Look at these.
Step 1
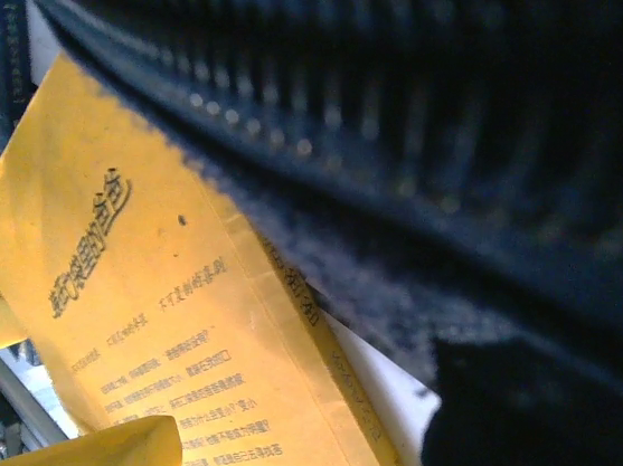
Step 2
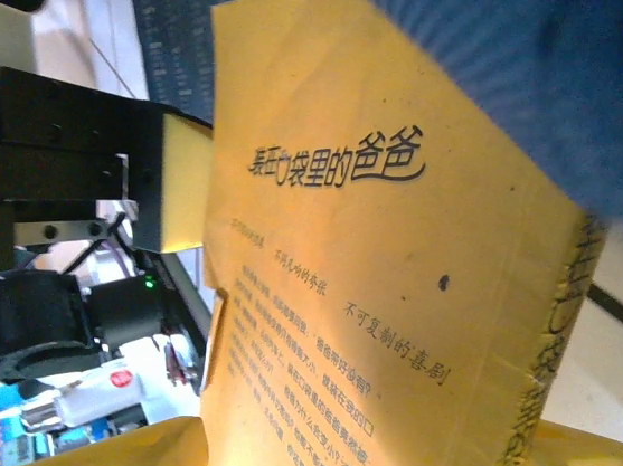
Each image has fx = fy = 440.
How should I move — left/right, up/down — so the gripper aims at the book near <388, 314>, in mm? Roughly 10 mm to the right and 24 mm up.
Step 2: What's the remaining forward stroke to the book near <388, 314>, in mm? Looks like 10 mm.
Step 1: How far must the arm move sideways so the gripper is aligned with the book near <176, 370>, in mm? I'd say 50 mm to the left.
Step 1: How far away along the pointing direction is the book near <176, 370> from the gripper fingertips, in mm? Approximately 40 mm.
